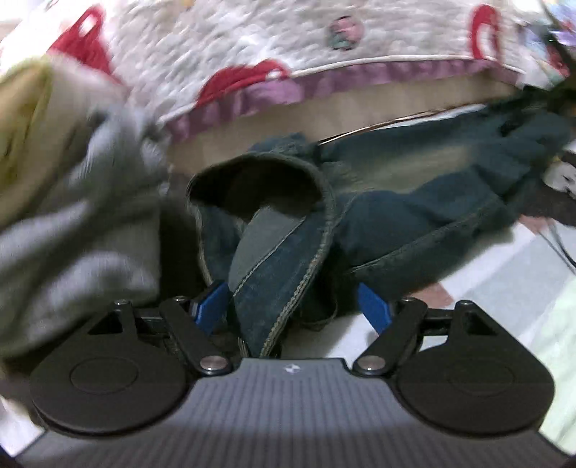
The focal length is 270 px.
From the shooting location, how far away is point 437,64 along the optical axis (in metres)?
0.447

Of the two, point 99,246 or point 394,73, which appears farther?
point 394,73

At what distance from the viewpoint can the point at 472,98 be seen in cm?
51.9

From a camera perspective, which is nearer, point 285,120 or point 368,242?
point 368,242

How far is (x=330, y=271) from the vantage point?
181mm

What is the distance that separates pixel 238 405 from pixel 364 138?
14.37 inches

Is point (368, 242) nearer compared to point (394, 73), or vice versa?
point (368, 242)

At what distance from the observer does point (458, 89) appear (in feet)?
1.638

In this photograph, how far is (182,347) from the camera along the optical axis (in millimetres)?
68

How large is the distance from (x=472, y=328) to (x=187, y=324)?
100 millimetres

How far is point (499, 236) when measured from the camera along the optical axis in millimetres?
206

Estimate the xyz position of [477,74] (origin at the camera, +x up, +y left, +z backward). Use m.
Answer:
(0.381, -0.479, -0.482)

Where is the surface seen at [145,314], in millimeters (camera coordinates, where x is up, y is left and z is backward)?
(-34, 54, -87)

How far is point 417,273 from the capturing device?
0.631ft

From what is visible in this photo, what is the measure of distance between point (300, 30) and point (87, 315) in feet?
1.588

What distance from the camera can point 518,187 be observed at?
0.760 feet

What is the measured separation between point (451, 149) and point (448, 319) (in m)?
0.335
